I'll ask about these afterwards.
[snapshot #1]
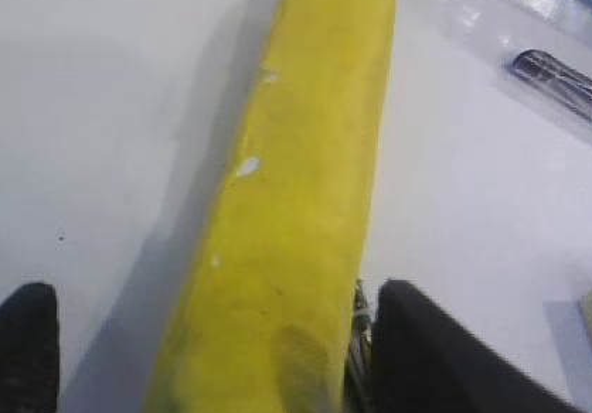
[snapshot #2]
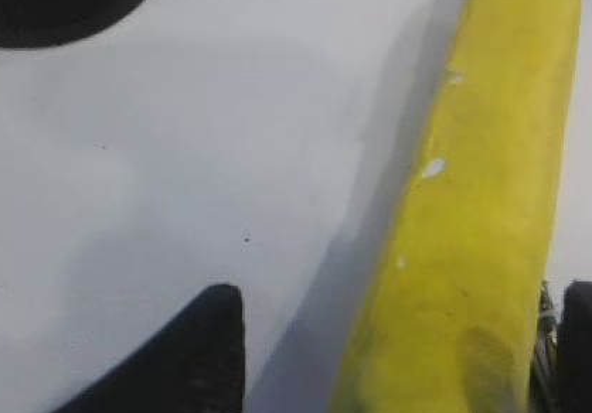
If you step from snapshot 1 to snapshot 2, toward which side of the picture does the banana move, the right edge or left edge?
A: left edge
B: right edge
B
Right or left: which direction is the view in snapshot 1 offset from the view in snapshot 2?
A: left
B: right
B
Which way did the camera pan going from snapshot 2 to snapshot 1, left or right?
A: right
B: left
A
